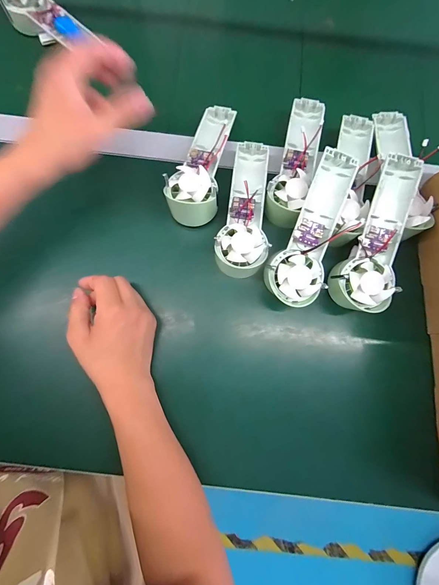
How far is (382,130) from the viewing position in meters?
0.377

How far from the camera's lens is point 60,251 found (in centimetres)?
37.2

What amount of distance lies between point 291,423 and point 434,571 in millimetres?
1144

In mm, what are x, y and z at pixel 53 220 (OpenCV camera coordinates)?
(-205, -88, 343)

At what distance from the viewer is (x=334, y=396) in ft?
1.517

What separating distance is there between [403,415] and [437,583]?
3.786 ft

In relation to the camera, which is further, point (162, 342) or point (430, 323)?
point (162, 342)

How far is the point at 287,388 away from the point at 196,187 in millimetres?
386

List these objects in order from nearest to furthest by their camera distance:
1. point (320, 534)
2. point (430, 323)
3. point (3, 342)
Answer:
1. point (430, 323)
2. point (3, 342)
3. point (320, 534)

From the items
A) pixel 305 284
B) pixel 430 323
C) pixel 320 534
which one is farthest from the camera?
pixel 320 534

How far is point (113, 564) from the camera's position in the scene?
0.924 ft

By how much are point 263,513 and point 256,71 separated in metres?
1.248

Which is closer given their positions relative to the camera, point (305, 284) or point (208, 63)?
point (305, 284)

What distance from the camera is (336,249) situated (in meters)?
0.363

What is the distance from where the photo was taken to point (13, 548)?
195 mm

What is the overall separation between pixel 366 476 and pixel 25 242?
551 mm

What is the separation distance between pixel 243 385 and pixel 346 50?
590 mm

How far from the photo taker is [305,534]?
93.9 cm

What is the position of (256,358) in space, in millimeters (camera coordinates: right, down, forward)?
(72, 131, 551)

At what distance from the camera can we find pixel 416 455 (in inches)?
13.90

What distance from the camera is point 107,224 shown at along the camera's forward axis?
0.376 meters

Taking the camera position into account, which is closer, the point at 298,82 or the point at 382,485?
the point at 382,485

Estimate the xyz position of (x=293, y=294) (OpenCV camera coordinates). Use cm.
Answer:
(8.2, 0.2, 30.8)
